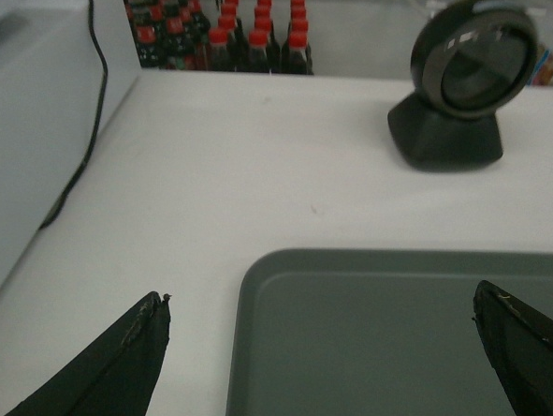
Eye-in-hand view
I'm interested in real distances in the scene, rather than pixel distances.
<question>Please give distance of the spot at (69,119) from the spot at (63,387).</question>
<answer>approximately 0.292 m</answer>
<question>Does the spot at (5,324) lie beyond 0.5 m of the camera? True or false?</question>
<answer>false</answer>
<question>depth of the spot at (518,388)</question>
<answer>approximately 0.083 m</answer>
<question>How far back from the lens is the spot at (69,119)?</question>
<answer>approximately 0.308 m</answer>
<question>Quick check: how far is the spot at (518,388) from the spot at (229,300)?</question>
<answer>approximately 0.187 m</answer>
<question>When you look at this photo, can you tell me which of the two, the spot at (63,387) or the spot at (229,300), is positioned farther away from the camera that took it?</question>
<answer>the spot at (229,300)</answer>
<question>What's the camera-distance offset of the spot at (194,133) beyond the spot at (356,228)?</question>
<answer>approximately 0.089 m</answer>
